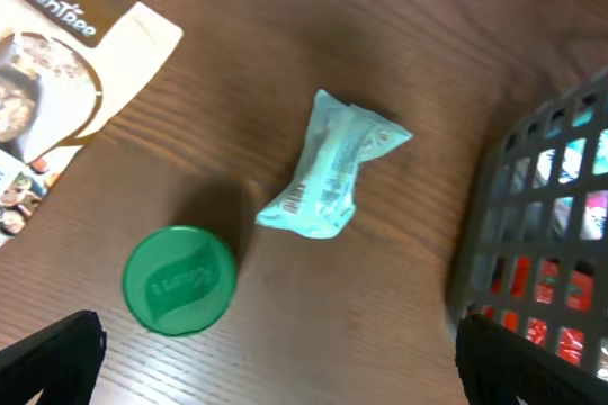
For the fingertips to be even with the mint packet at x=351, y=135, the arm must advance 19.2 centimeters.
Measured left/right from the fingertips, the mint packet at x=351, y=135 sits 5.4 centimeters to the right.
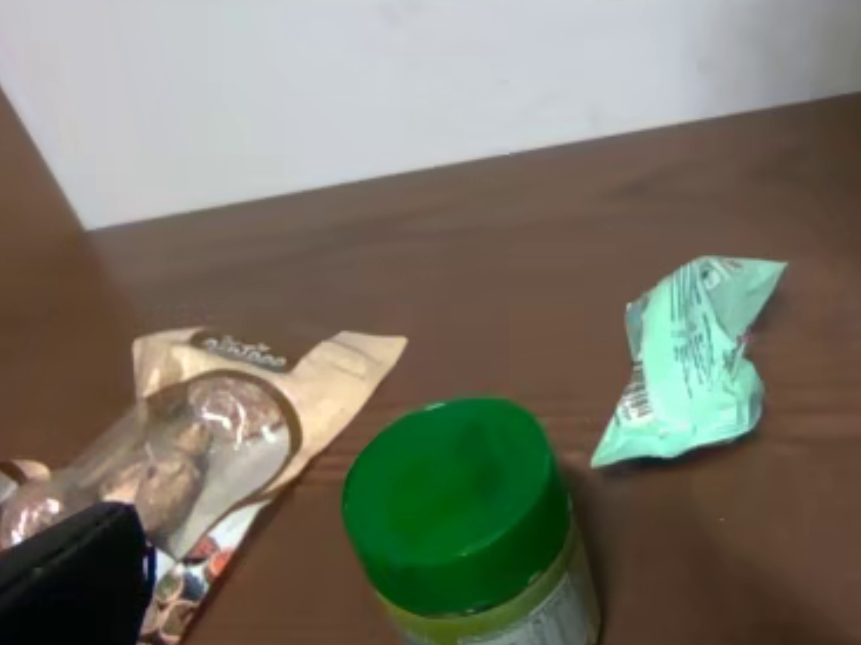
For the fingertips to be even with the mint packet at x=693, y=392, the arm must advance 17.3 centimeters.
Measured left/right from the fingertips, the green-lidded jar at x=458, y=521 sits 1.5 centimeters to the left.
